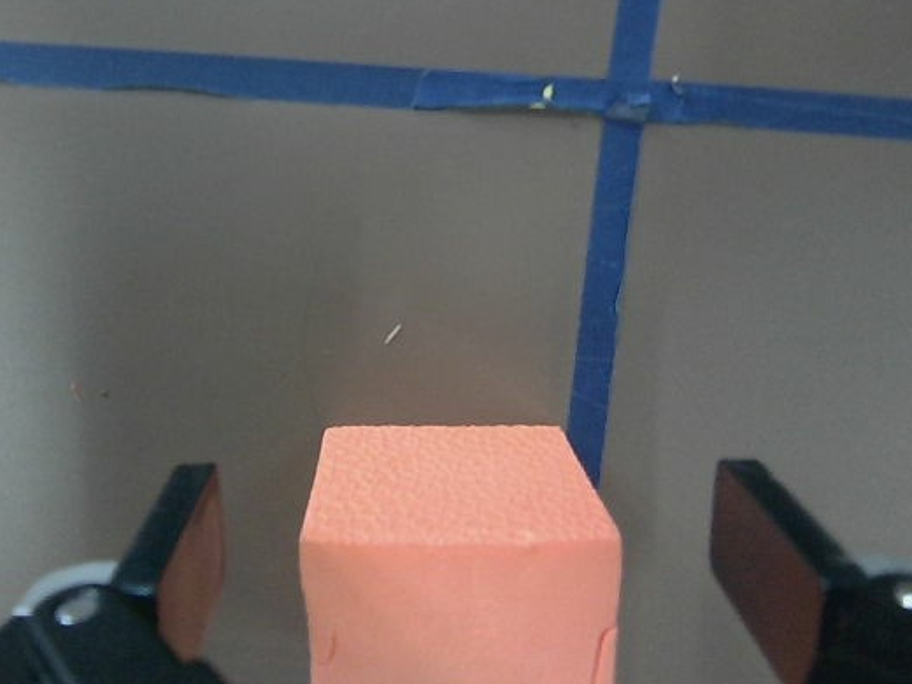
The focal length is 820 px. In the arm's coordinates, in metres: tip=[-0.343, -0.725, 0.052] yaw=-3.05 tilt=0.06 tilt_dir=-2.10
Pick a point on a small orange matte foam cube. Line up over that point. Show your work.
Small orange matte foam cube: pixel (463, 544)
Going straight down, the gripper lands at: (447, 409)
Error right in the picture ≈ -0.001 m
Error up in the picture ≈ -0.008 m
Picture right, in the arm's axes = (cos(yaw), sin(yaw)) = (cos(-3.05), sin(-3.05)) = (-0.996, -0.091)
Picture up, in the arm's axes = (-sin(yaw), cos(yaw)) = (0.091, -0.996)
Move = error right × picture right + error up × picture up = -0.001 × (-0.996, -0.091) + (-0.008) × (0.091, -0.996) = (0.000, 0.008) m
Goal = tip + move = (-0.343, -0.725) + (0.000, 0.008) = (-0.343, -0.717) m
Length of the move = √(0.000² + 0.008²) = 0.008 m
Already lined up (within 0.02 m)? 0.008 < 0.02, so yes
